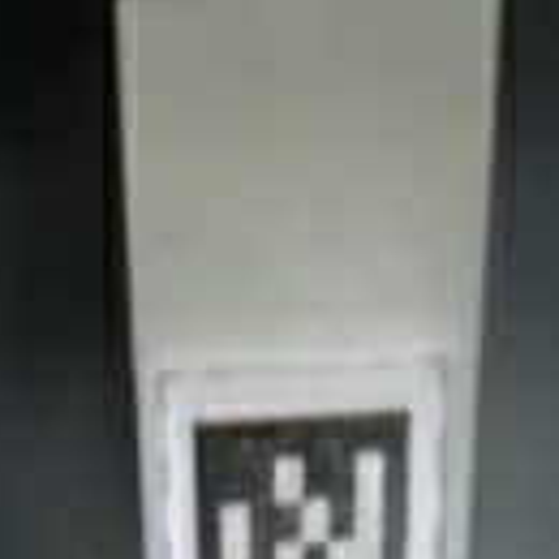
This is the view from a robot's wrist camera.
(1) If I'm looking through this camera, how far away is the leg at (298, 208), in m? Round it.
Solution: 0.06 m
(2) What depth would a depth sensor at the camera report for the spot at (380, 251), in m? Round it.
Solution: 0.06 m
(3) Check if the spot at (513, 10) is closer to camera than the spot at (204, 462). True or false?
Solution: False
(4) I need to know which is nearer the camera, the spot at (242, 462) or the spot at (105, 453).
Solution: The spot at (242, 462)
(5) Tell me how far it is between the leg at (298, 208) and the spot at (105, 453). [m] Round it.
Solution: 0.05 m
